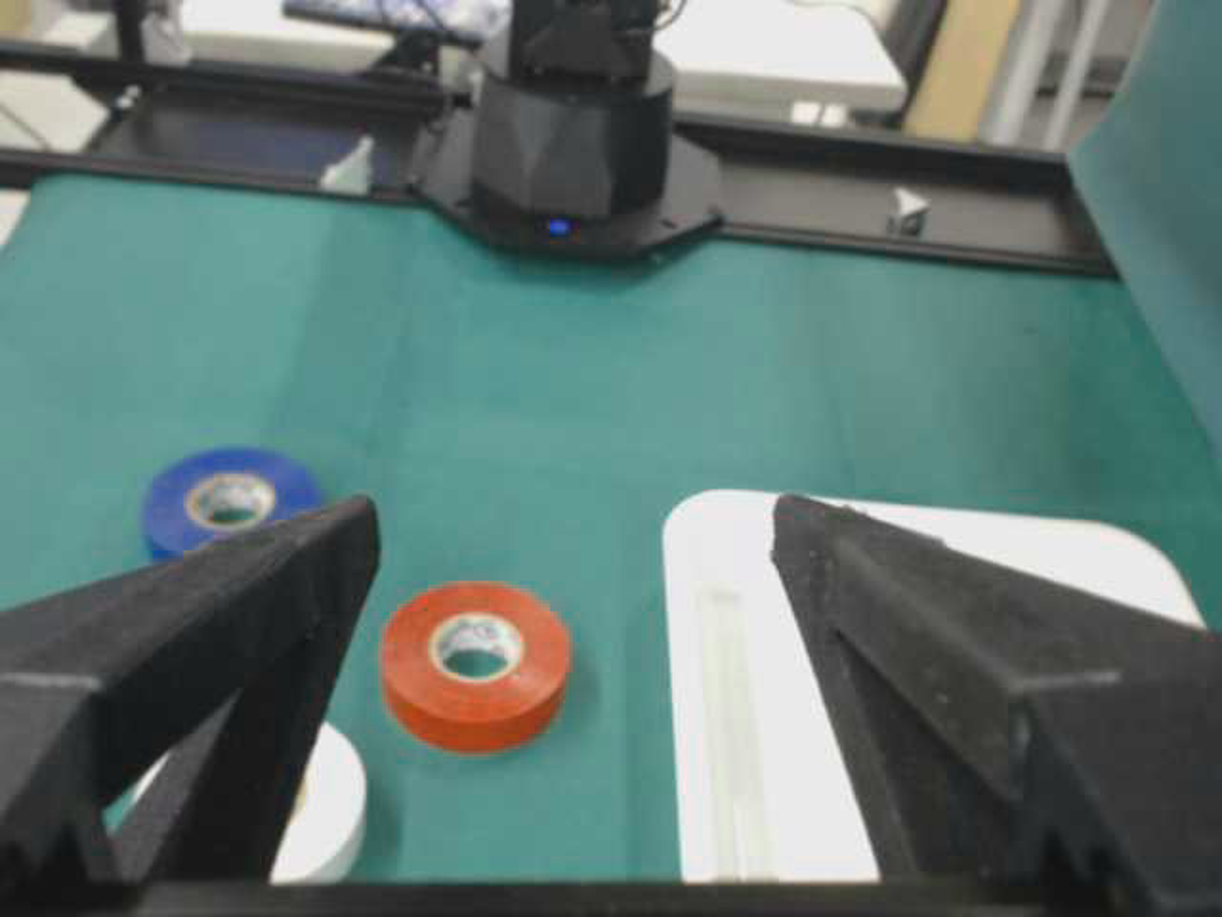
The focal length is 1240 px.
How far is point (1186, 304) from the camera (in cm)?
70.9
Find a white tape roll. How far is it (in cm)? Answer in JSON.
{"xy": [319, 845], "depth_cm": 40.0}
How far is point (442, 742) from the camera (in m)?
0.455
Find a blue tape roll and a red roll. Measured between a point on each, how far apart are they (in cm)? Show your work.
Blue tape roll: at (222, 491), depth: about 53.0 cm
Red roll: at (468, 711), depth: about 45.0 cm
Offset in the image plane: about 13.9 cm
Depth offset = 53.0 - 45.0 = 8.0 cm
Distance = sqrt(offset in the image plane^2 + depth offset^2) = sqrt(13.9^2 + 8.0^2) = 16.0 cm
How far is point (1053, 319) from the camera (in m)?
0.762
